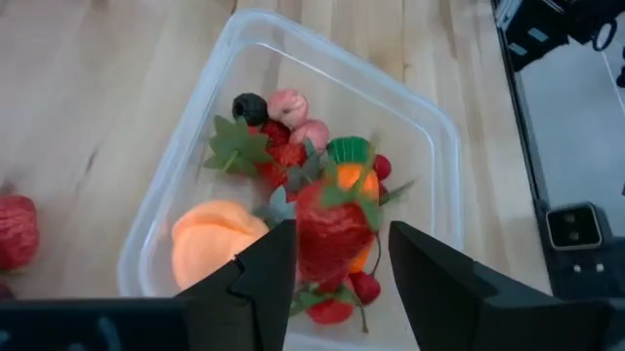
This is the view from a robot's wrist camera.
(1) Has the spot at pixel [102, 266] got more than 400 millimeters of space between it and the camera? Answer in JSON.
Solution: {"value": false}
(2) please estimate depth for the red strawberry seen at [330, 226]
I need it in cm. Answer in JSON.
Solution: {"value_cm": 11}
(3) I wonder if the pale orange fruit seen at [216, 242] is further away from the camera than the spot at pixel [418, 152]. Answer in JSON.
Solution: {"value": false}
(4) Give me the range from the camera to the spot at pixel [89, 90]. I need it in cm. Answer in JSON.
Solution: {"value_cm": 19}
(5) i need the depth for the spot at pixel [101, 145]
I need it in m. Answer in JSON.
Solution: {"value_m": 0.19}
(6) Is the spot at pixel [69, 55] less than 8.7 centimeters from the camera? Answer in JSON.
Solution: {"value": false}
